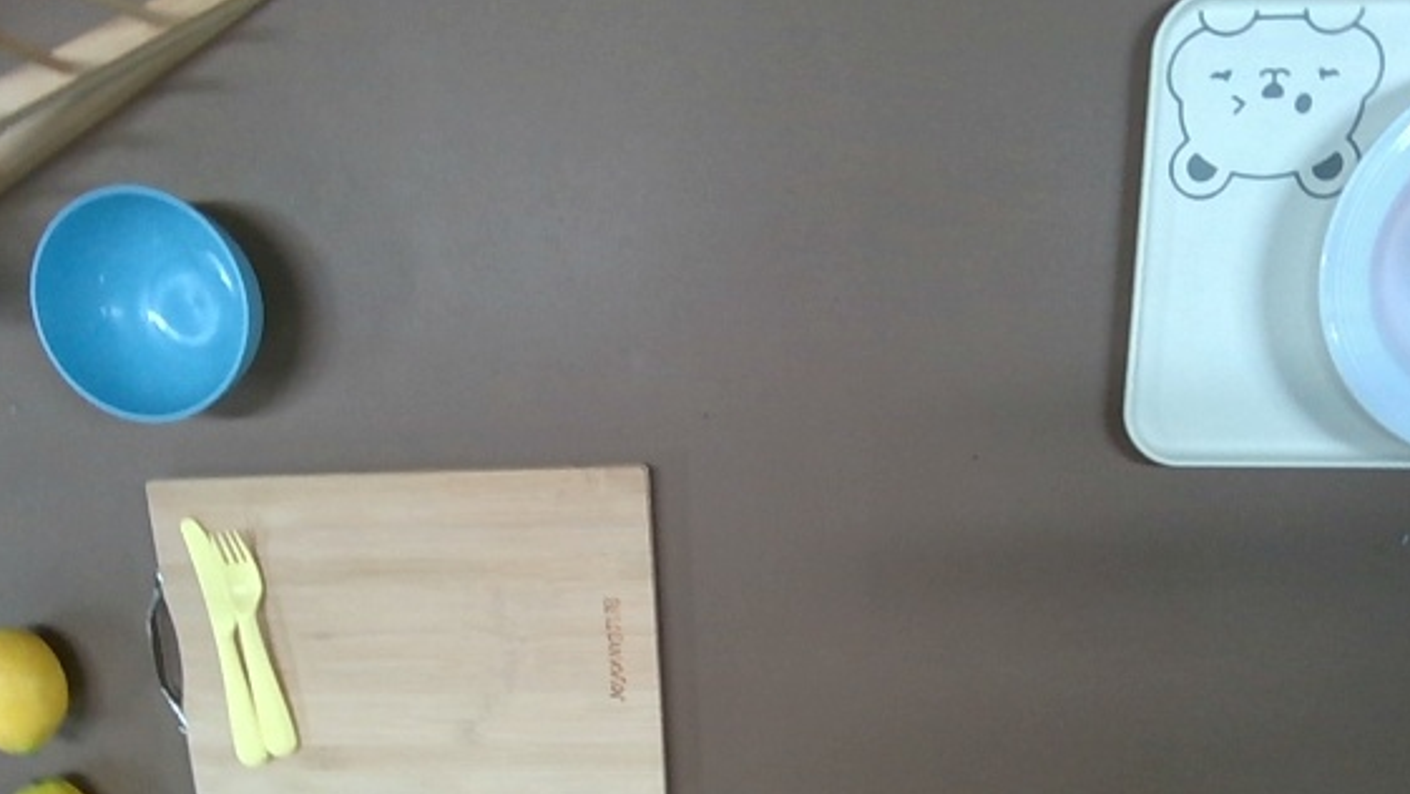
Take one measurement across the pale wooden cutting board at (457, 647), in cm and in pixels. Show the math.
True size ≈ 32.3 cm
Endpoints: (181, 654), (656, 642)
Size in the image = √((656 - 181)² + (654 - 642)²) = 475 px
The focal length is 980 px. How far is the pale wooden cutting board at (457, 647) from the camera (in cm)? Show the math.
Depth = focal length · true size / size in the image = 980 · 32.3 / 475 = 66.6 cm
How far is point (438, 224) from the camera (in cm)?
59.4
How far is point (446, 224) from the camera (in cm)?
59.4
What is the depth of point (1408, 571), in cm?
58.8
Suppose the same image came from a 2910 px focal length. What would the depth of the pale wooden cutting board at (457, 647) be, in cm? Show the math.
Depth = focal length · true size / size in the image = 2910 · 32.3 / 475 = 197.9 cm
